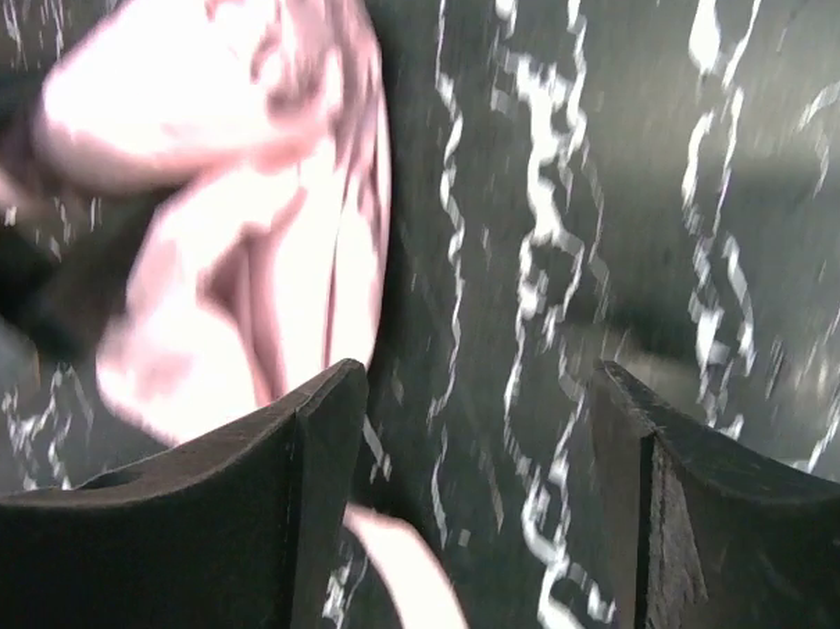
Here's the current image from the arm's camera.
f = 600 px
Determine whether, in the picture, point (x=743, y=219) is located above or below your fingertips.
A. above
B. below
A
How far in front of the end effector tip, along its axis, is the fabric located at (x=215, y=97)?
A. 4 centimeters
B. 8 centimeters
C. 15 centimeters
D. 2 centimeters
B
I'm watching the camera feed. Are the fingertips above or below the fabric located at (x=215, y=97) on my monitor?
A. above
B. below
B
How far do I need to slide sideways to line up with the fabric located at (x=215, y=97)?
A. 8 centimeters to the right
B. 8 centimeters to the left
B
